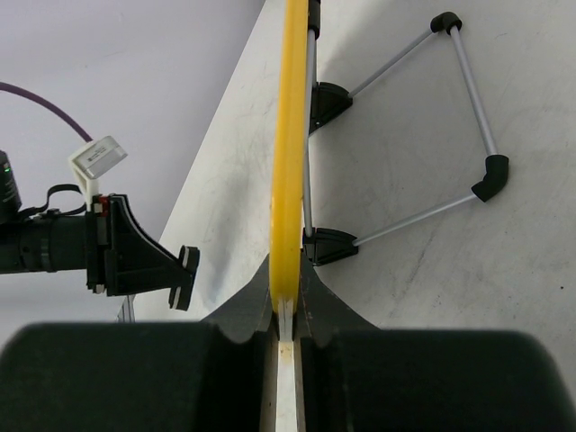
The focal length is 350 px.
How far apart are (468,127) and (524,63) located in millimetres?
43

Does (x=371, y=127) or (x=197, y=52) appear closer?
(x=371, y=127)

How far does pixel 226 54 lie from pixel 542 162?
0.692 m

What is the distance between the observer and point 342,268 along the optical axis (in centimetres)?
26.3

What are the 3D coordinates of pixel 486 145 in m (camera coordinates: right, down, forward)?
(0.112, -0.043, 0.198)

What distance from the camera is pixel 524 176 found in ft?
0.579

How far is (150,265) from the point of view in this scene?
365 mm

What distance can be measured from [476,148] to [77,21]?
69.7 cm

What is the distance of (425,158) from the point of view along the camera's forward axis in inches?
9.13

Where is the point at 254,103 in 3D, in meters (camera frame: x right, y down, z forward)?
(-0.053, -0.181, 0.541)

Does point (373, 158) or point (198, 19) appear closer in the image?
point (373, 158)

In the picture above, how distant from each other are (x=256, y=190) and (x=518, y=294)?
315 millimetres

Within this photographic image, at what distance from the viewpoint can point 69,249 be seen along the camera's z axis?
33.1cm

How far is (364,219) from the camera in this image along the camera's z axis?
0.856 feet

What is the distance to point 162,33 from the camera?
0.669 metres

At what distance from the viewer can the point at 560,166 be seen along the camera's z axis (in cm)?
16.5

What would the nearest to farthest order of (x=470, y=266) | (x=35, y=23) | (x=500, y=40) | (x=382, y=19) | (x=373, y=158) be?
(x=470, y=266), (x=500, y=40), (x=373, y=158), (x=382, y=19), (x=35, y=23)

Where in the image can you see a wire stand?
(480, 118)
